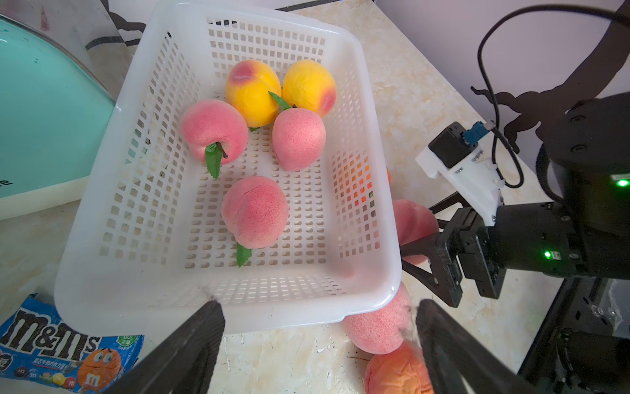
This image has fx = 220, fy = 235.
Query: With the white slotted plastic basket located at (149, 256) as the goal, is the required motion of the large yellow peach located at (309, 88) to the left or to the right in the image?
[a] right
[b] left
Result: [b] left
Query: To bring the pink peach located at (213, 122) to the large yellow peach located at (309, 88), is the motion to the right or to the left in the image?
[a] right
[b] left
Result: [a] right
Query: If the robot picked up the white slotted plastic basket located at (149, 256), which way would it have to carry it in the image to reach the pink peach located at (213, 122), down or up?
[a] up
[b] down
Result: [a] up
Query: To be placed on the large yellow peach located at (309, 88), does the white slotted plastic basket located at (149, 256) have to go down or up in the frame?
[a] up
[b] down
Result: [a] up
